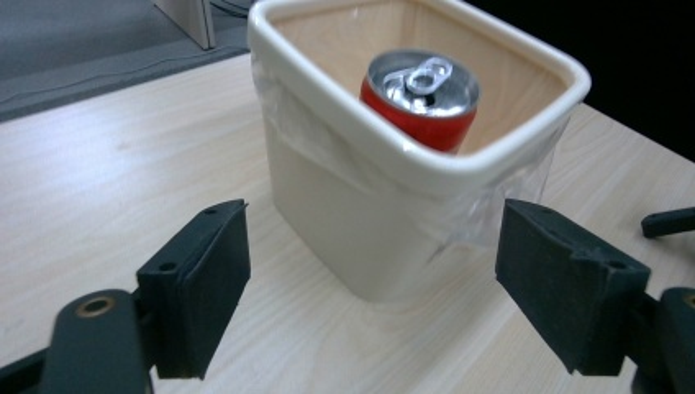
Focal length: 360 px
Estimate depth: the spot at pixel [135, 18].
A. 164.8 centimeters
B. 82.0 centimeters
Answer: A. 164.8 centimeters
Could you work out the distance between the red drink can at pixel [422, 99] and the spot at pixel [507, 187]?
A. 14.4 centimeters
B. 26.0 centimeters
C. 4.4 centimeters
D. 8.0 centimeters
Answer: D. 8.0 centimeters
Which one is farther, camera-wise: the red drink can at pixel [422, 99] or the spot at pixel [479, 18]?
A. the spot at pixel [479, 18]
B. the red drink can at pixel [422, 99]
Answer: A. the spot at pixel [479, 18]
